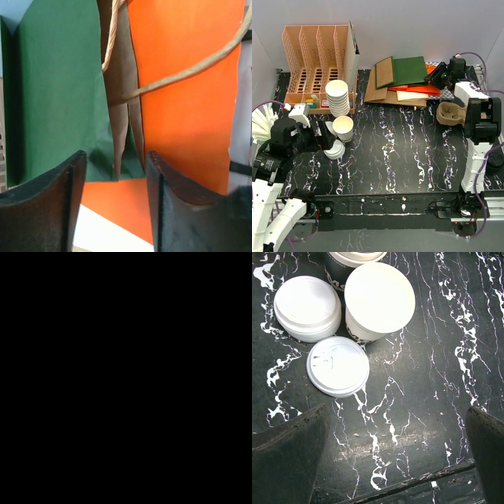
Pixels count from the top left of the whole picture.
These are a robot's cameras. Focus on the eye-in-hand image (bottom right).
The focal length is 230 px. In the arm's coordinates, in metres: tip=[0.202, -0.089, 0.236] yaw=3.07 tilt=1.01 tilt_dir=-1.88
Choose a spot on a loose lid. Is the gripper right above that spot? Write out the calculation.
Loose lid: pixel (337, 366)
Where the gripper would land: (347, 403)
Offset right in the picture ≈ -0.019 m
Offset up in the picture ≈ 0.054 m
Picture right, in the arm's axes = (cos(yaw), sin(yaw)) = (cos(3.07), sin(3.07)) = (-0.997, 0.072)
Picture up, in the arm's axes = (-sin(yaw), cos(yaw)) = (-0.072, -0.997)
Move = offset right · picture right + offset up · picture up = -0.019 · (-0.997, 0.072) + 0.054 · (-0.072, -0.997) = (0.015, -0.055) m
Goal = tip + move = (0.202, -0.089) + (0.015, -0.055) = (0.217, -0.144) m
Distance to move = √(0.015² + (-0.055)²) = 0.057 m
Lined up (within 0.02 m)? 0.057 ≥ 0.02, so no
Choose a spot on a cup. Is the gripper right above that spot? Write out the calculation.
Cup: pixel (379, 299)
Where the gripper would land: (347, 403)
Offset right in the picture ≈ 0.018 m
Offset up in the picture ≈ 0.126 m
Picture right, in the arm's axes = (cos(yaw), sin(yaw)) = (cos(3.07), sin(3.07)) = (-0.997, 0.072)
Picture up, in the arm's axes = (-sin(yaw), cos(yaw)) = (-0.072, -0.997)
Move = offset right · picture right + offset up · picture up = 0.018 · (-0.997, 0.072) + 0.126 · (-0.072, -0.997) = (-0.027, -0.124) m
Goal = tip + move = (0.202, -0.089) + (-0.027, -0.124) = (0.175, -0.213) m
Distance to move = √((-0.027)² + (-0.124)²) = 0.127 m
Lined up (within 0.02 m)? 0.127 ≥ 0.02, so no
